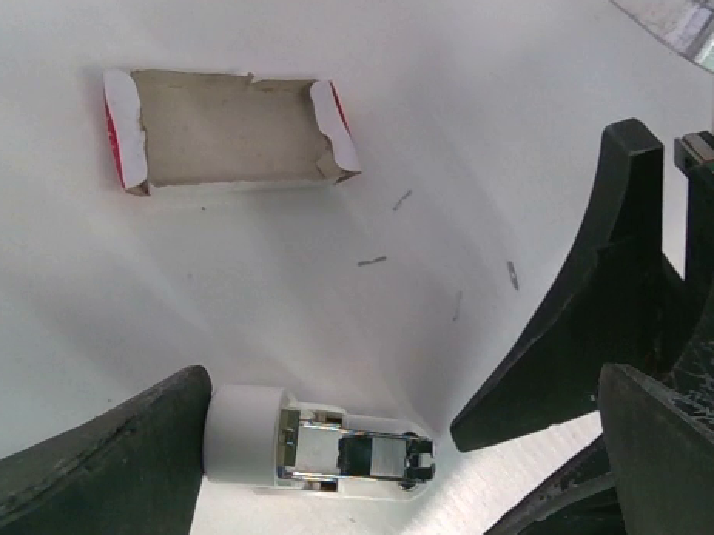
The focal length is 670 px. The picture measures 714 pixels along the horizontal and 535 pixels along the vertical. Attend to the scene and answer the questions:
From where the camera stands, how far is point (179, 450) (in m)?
0.129

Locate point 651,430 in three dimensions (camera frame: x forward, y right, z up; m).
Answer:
(0.113, 0.052, -0.029)

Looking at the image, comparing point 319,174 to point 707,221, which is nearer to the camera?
point 707,221

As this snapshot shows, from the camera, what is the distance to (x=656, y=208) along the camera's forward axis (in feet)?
0.601

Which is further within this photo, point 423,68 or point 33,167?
point 423,68

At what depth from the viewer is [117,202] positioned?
21.0cm

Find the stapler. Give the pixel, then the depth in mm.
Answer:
[327,454], 198 mm

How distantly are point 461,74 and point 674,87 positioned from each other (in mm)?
158

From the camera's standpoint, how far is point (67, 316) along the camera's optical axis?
195 millimetres

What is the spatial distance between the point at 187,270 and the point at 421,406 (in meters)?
0.095

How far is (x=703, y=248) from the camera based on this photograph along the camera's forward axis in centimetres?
16.7

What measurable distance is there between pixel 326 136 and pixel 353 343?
74 mm

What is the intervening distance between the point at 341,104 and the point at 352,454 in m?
0.132

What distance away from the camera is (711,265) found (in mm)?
164

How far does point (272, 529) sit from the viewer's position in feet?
0.670

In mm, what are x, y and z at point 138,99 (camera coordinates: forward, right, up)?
(209, -65, 50)

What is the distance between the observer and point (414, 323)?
0.248 meters

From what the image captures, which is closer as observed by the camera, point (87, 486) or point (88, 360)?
point (87, 486)
